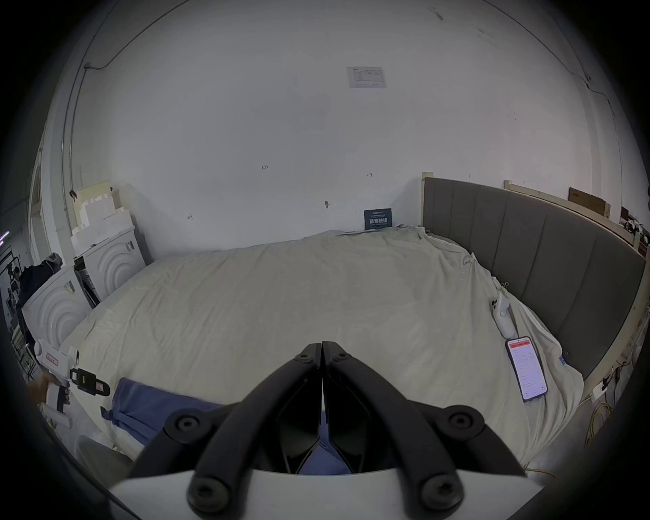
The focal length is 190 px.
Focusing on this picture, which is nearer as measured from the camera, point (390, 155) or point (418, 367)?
point (418, 367)

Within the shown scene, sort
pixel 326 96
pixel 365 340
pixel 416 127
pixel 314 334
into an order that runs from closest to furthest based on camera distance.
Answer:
1. pixel 365 340
2. pixel 314 334
3. pixel 326 96
4. pixel 416 127

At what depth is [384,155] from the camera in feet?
3.25

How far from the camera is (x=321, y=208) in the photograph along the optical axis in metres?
1.13

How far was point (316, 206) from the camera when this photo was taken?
1124 millimetres

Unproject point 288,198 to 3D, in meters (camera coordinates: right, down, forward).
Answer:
(-0.224, -0.373, 1.103)

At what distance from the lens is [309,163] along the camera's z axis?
1.02 meters

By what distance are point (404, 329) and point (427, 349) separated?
77 millimetres

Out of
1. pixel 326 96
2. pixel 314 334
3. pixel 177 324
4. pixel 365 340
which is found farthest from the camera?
pixel 326 96

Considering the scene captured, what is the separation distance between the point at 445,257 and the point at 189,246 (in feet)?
5.24

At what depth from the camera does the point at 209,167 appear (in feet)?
3.27

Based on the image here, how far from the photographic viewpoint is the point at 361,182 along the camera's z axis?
1065 mm

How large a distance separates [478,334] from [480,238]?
0.37 meters

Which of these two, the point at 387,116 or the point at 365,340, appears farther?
the point at 387,116

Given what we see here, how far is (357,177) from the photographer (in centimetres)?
105.5

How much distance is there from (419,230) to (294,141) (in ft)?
2.79

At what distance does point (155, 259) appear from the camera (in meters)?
1.27

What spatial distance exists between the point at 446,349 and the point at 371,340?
0.17 meters

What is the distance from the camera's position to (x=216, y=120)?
2.836 feet

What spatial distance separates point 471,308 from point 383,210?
851 mm

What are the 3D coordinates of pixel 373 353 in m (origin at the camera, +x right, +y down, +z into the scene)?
(0.103, 0.199, 0.374)

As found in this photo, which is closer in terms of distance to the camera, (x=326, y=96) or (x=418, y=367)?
(x=418, y=367)

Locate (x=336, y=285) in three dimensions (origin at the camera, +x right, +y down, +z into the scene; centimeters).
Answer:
(3.5, 8.1, 61.7)
